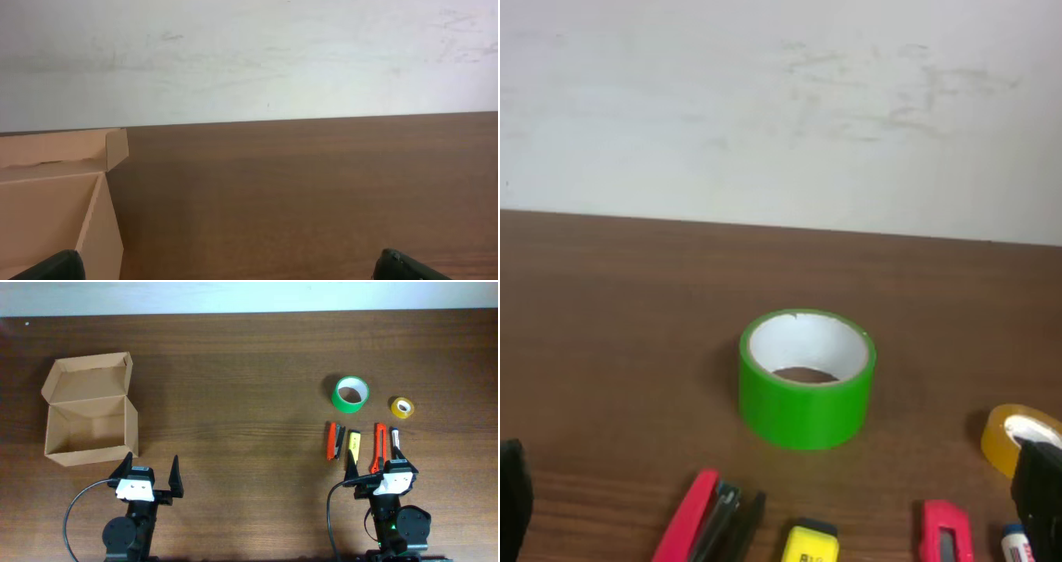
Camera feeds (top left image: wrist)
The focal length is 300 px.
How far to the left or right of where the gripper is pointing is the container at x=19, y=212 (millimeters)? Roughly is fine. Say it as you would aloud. left two hundred millimetres
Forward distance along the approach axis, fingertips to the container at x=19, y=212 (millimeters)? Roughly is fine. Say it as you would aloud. one hundred fifty-seven millimetres
